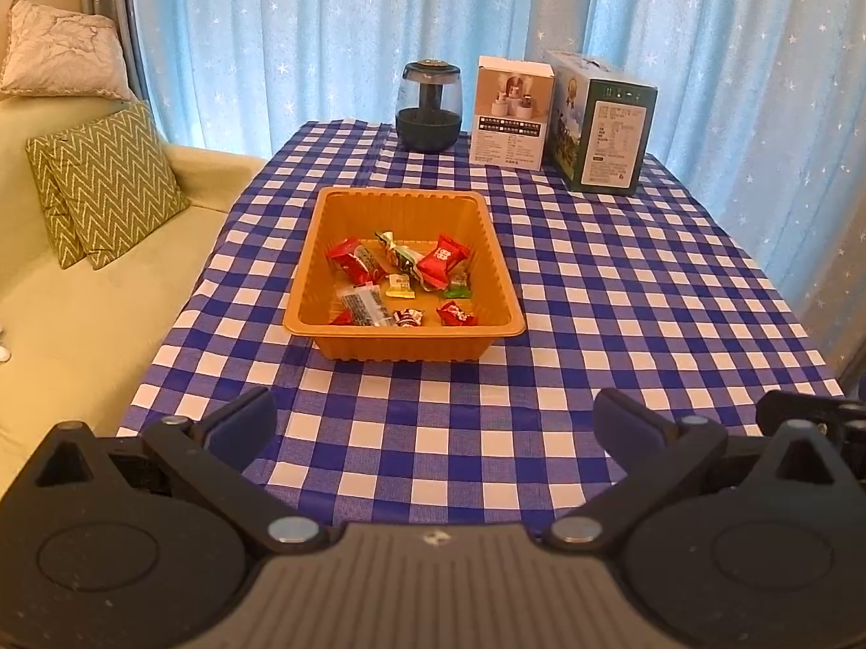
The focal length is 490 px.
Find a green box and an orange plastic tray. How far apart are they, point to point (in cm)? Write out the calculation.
Green box: at (601, 116), depth ~ 72.8 cm
Orange plastic tray: at (417, 216), depth ~ 63.2 cm
Gap in the image plane ~ 34.5 cm
Depth gap = 72.8 - 63.2 = 9.6 cm
Total distance = sqrt(gap in the image plane**2 + depth gap**2) = sqrt(34.5**2 + 9.6**2) = 35.8 cm
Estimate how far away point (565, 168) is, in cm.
82.6
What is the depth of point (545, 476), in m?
0.373
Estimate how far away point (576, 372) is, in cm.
47.5
